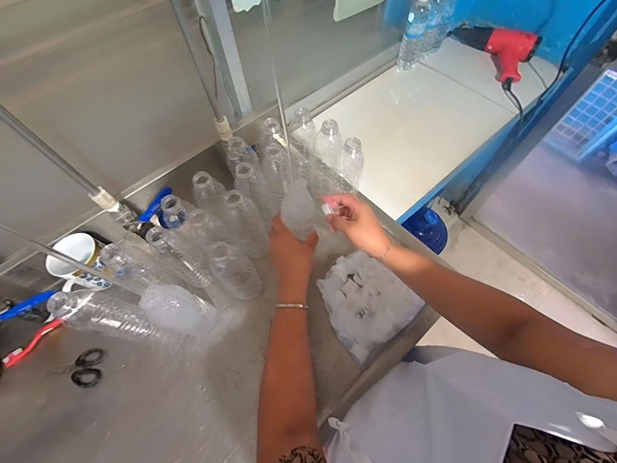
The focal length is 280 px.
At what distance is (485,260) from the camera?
5.139 ft

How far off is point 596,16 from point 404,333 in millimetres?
1054

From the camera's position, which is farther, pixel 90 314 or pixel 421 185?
pixel 421 185

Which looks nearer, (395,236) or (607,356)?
(607,356)

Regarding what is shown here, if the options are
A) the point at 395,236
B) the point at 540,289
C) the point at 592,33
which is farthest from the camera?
the point at 540,289

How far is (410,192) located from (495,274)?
0.788 metres

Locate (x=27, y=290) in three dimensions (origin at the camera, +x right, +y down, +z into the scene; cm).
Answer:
(-60.1, 12.6, 59.2)

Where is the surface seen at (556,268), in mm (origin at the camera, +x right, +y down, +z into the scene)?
(1437, 216, 1605)

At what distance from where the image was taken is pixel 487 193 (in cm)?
150.2

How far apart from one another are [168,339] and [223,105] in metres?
0.572

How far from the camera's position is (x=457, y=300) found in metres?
0.409

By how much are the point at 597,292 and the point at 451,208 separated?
2.922 ft

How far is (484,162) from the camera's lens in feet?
4.645

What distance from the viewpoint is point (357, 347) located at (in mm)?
512

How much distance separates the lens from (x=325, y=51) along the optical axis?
811 millimetres

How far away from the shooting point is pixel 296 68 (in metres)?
0.791

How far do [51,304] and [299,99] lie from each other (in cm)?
74.5

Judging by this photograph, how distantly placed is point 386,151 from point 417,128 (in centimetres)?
15.2

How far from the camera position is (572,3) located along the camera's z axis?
814mm

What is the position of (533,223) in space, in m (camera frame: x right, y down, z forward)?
(1.329, -0.047, 1.630)

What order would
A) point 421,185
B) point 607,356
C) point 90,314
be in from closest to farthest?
point 607,356 → point 90,314 → point 421,185

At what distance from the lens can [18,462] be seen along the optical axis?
0.471 meters

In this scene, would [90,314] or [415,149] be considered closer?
[90,314]
